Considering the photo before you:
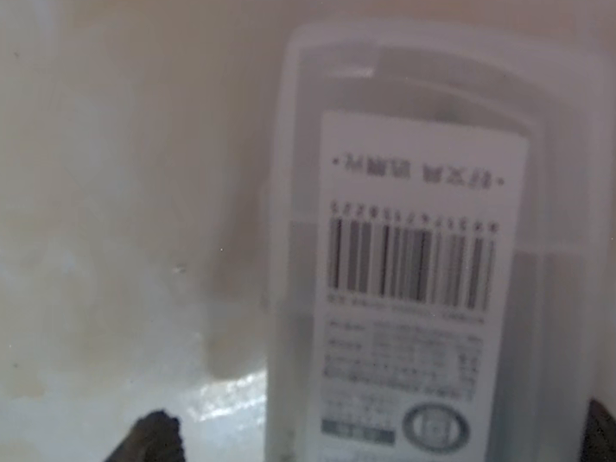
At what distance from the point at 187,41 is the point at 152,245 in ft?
0.116

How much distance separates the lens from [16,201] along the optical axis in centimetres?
11.1

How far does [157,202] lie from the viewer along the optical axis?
0.105 metres

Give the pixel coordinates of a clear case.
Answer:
(426,241)

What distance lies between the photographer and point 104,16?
3.67 inches

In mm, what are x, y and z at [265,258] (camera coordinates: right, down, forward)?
(-7, 4, 104)

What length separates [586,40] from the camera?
0.253 ft

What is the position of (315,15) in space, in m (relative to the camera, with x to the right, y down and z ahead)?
(0.001, -0.031, 0.085)

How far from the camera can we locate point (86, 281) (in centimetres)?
11.5

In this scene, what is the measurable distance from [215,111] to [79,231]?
0.113 feet

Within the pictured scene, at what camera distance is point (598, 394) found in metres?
0.100

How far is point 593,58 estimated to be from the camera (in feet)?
0.255

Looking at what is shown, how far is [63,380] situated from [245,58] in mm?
72

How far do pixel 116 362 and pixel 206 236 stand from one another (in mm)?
33

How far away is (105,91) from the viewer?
9.8cm
